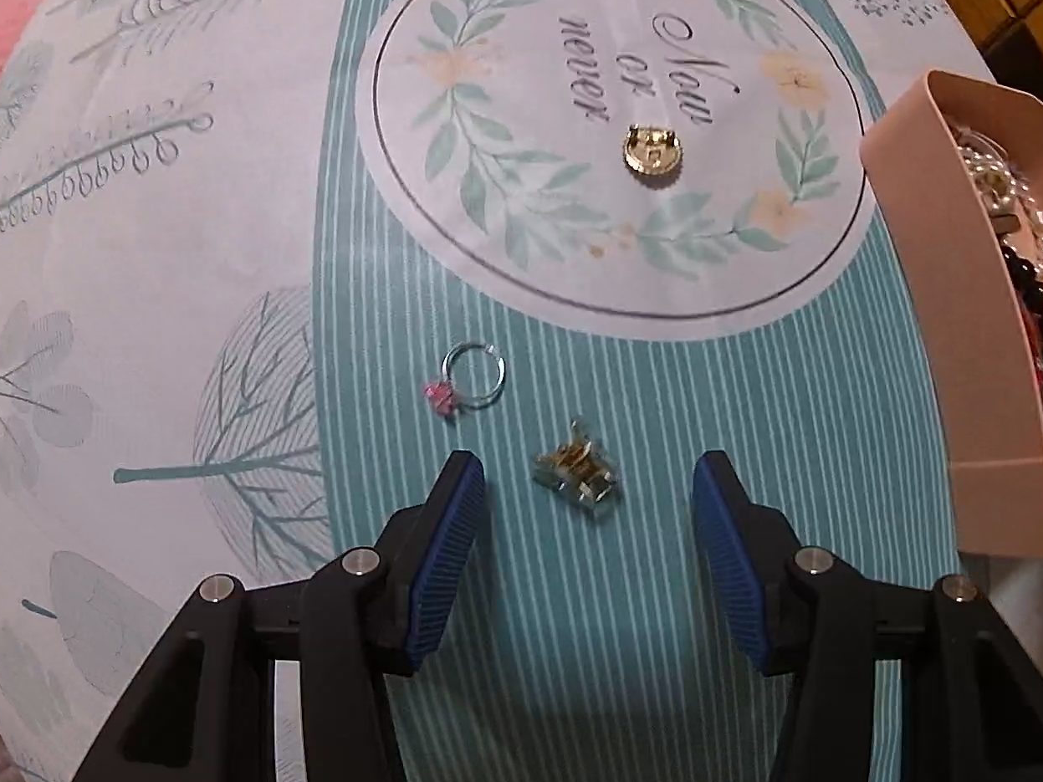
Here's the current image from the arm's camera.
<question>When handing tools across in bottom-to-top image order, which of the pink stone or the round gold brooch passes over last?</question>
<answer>the round gold brooch</answer>
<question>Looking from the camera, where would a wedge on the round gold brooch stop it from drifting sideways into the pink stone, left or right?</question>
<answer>left</answer>
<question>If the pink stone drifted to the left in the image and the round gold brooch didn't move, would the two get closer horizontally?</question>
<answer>no</answer>
